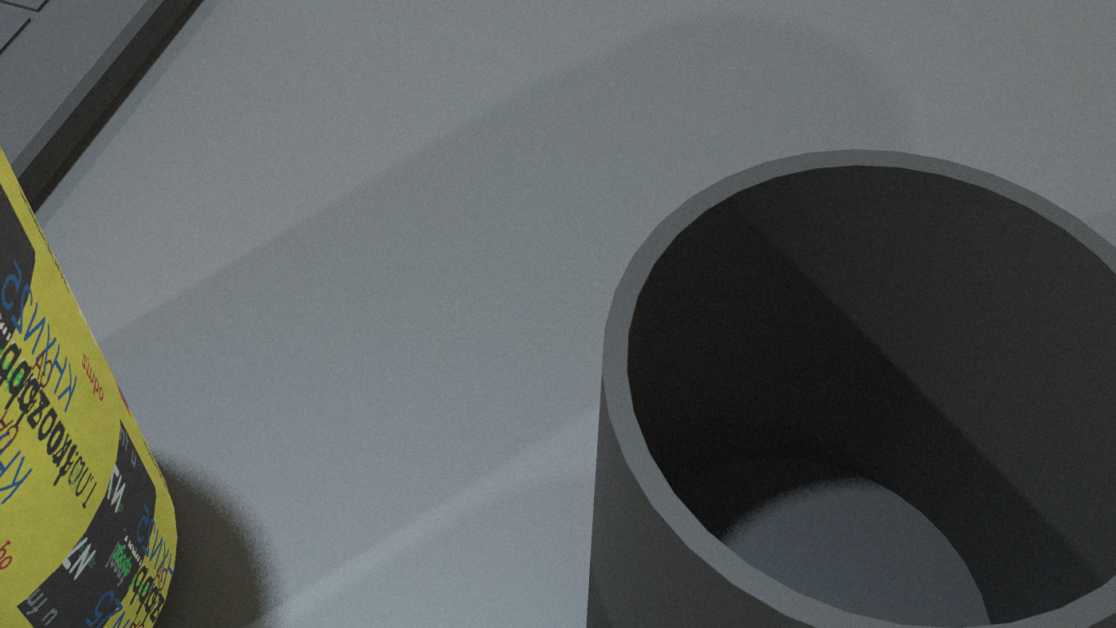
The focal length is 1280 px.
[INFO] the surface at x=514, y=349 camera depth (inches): 10.2
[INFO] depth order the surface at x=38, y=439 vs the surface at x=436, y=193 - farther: surface at x=436, y=193
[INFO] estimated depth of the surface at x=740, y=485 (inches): 9.3
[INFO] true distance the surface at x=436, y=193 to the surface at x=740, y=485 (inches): 3.8
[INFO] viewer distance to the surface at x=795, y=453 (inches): 9.4
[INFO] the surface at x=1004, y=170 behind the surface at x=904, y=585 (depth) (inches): 2.5
